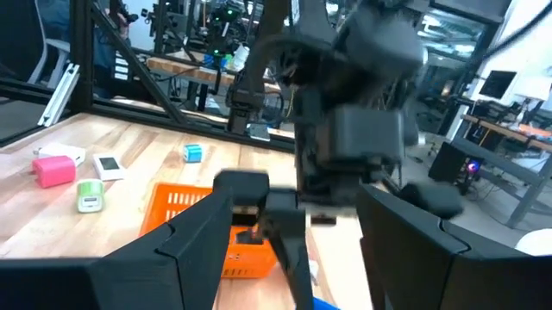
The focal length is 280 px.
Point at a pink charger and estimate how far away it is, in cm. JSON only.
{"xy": [54, 168], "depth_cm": 37.6}
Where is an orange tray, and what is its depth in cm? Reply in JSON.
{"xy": [250, 262], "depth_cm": 30.4}
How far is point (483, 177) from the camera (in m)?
3.01
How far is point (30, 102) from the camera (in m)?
0.63
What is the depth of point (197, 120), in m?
0.72
